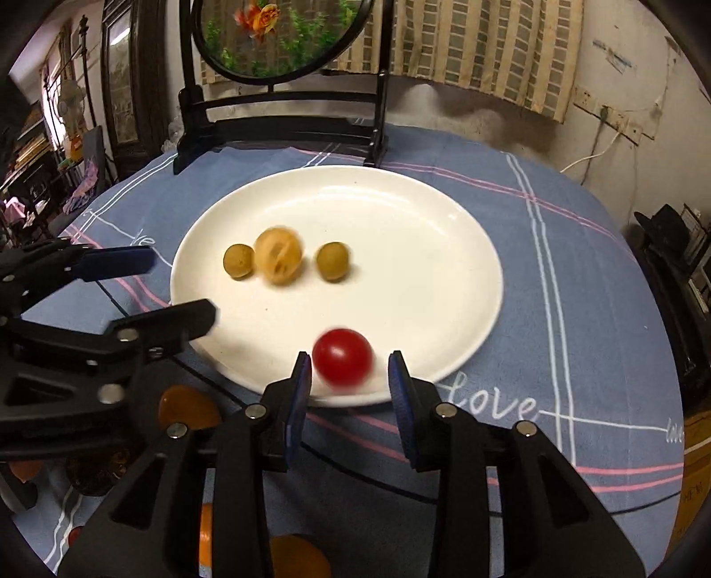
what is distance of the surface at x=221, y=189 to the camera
30.1 centimetres

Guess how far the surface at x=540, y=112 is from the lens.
54.8 centimetres

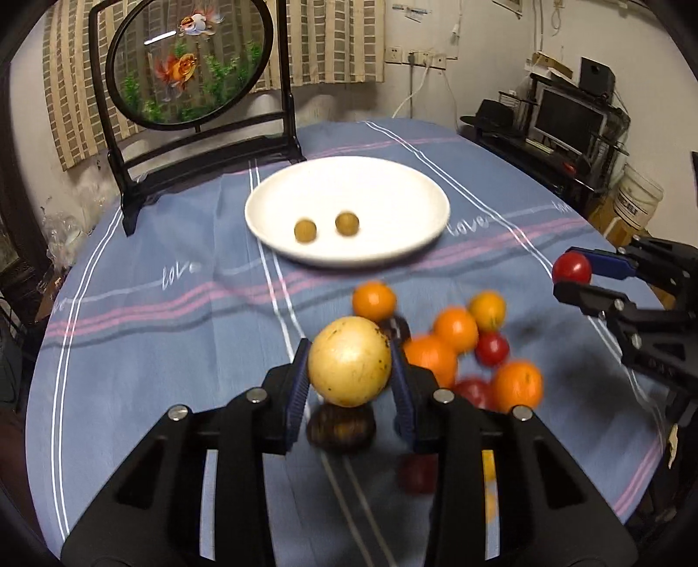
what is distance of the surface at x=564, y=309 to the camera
22.6 centimetres

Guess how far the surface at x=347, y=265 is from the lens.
25.1 centimetres

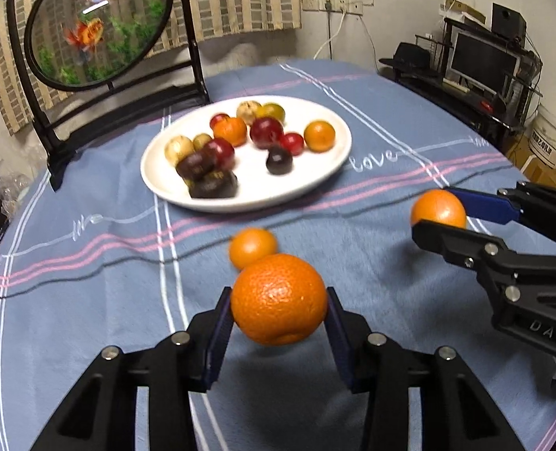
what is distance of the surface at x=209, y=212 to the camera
23.0 centimetres

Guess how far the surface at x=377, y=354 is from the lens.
6.6 centimetres

